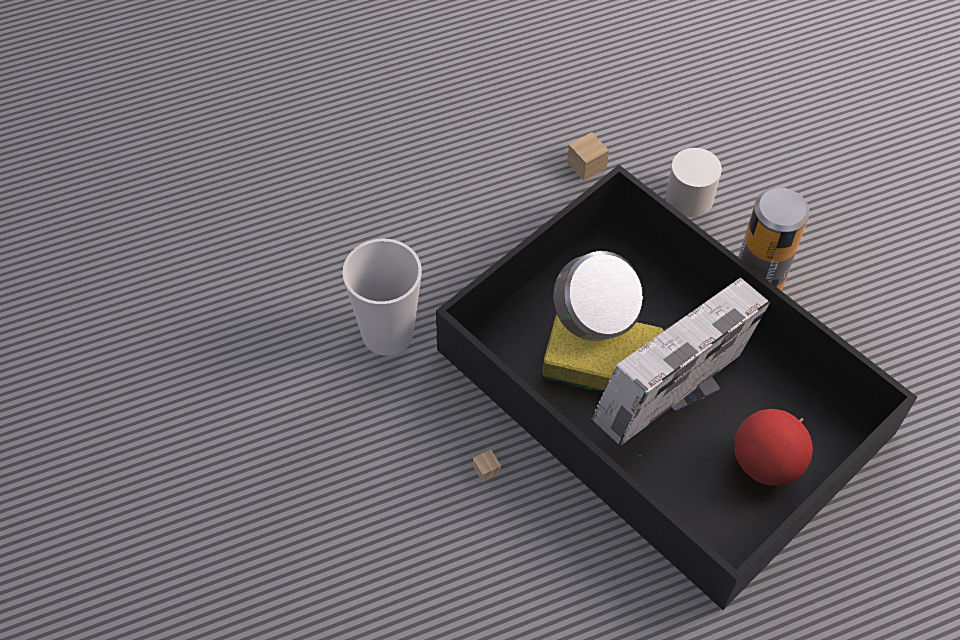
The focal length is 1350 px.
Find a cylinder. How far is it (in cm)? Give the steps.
Location: (693, 181)
Edge pixels: (669, 176), (716, 188)
Size in pixels = sqrt((716 - 669)^2 + (188 - 176)^2) = 49 px
Real size ≈ 5.1 cm
Depth = focal length * real size / size in pixels = 1350 * 5.1 / 49 = 140.5 cm
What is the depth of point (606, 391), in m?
1.227
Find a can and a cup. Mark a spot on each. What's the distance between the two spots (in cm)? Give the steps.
Can: at (774, 233), depth ≈ 129.7 cm
Cup: at (384, 281), depth ≈ 134.8 cm
Difference in the image plane ≈ 38.1 cm
Depth difference = 134.8 - 129.7 = 5.1 cm
Total distance = sqrt(difference in the image plane^2 + depth difference^2) = sqrt(38.1^2 + 5.1^2) = 38.4 cm
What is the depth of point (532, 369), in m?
1.354
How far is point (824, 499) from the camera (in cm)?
124.5
